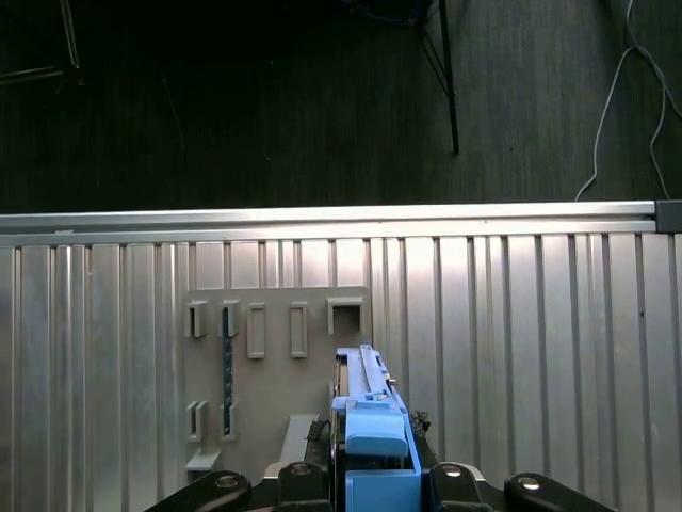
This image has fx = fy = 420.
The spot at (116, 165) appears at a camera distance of 126 cm.
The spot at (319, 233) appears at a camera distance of 48 cm.
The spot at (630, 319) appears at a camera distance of 48 cm.
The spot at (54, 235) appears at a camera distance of 47 cm.
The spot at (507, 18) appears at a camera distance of 128 cm.
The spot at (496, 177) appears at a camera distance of 125 cm.
